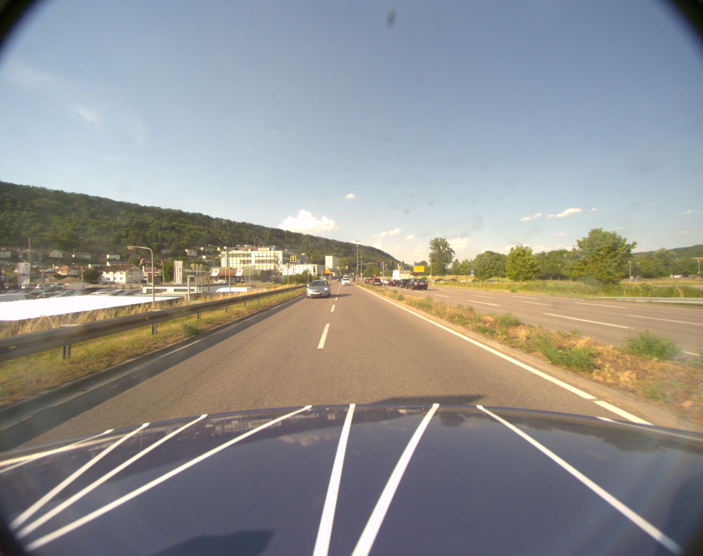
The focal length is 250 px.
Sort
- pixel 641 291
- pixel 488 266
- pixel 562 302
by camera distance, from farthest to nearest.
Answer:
pixel 488 266, pixel 641 291, pixel 562 302

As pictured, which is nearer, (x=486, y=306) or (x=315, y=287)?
(x=486, y=306)

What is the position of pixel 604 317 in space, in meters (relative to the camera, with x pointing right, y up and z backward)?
(10.34, -1.51, -10.17)

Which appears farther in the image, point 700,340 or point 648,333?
point 648,333

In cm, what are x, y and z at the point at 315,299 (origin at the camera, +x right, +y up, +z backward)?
(-296, -148, -1939)

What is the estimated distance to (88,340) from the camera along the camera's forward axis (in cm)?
447

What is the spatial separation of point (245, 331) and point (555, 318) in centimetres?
1155

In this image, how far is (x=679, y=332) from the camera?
727cm

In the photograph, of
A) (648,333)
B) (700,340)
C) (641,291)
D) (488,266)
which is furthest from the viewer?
(488,266)

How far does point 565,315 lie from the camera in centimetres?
1048

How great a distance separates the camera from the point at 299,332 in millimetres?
7731

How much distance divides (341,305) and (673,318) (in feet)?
48.6

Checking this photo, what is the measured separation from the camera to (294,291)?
2681cm

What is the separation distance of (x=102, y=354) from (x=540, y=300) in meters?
23.8

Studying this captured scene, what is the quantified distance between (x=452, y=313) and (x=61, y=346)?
9.93 meters

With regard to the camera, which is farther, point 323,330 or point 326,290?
point 326,290

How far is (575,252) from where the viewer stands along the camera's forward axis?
34.6 metres

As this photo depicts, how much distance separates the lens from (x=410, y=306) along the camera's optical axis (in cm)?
1159

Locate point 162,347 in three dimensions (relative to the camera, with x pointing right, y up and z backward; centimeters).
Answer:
(-457, -160, -593)

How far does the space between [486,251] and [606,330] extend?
209ft

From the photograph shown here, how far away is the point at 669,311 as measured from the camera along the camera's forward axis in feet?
42.2

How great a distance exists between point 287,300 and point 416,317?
428 inches

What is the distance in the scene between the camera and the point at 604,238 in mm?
32839
